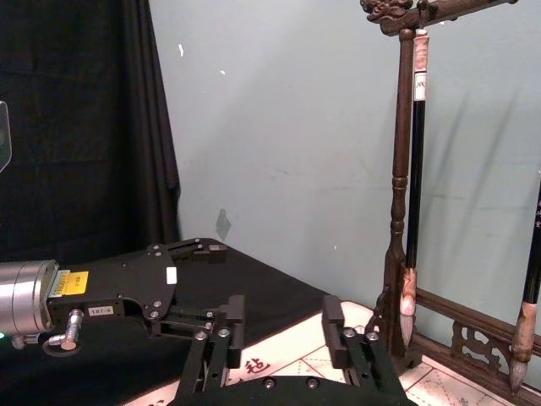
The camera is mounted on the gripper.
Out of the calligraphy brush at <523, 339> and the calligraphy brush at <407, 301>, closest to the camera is the calligraphy brush at <523, 339>.
